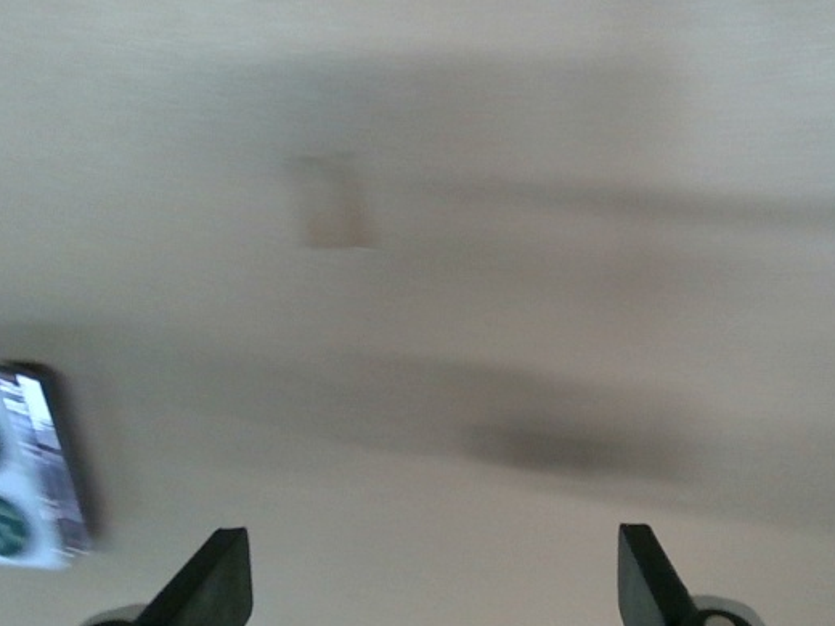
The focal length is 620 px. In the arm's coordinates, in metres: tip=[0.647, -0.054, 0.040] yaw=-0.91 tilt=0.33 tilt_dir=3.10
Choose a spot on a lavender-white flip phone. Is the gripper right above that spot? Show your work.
Lavender-white flip phone: at (16, 464)
Spot straight below the gripper: (476, 442)
Offset right in the picture ≈ -0.178 m
Offset up in the picture ≈ -0.021 m
Picture right, in the arm's axes = (cos(yaw), sin(yaw)) = (cos(-0.91), sin(-0.91)) = (0.614, -0.790)
Picture up, in the arm's axes = (-sin(yaw), cos(yaw)) = (0.790, 0.614)
Move = offset right · picture right + offset up · picture up = -0.178 · (0.614, -0.790) + (-0.021) · (0.790, 0.614) = (-0.126, 0.128) m
Goal = tip + move = (0.647, -0.054) + (-0.126, 0.128) = (0.521, 0.074) m
Length of the move = √((-0.126)² + 0.128²) = 0.180 m
Lined up (within 0.02 m)? 0.180 ≥ 0.02, so no
